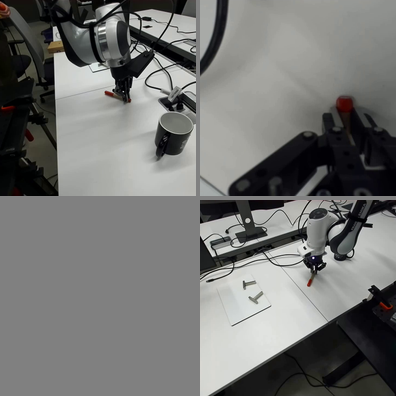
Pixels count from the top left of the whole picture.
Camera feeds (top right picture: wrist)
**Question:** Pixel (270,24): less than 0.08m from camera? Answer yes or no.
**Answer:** no

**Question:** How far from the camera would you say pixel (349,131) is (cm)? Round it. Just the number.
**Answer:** 16

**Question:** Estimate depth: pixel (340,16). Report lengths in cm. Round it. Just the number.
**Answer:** 16

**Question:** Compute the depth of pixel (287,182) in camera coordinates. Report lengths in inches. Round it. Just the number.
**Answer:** 4

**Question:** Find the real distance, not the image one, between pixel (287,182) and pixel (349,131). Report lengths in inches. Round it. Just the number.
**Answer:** 3

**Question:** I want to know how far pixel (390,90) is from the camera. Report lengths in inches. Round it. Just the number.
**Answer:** 7

